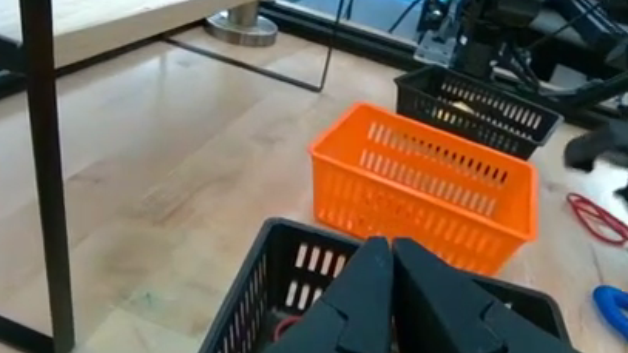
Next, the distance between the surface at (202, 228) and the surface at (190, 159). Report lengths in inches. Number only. 3.4
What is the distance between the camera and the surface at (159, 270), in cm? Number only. 29.5
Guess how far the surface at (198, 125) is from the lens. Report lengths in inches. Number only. 17.7
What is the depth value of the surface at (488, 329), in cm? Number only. 6.5
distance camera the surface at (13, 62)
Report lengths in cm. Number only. 16.2
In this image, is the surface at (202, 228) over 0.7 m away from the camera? no
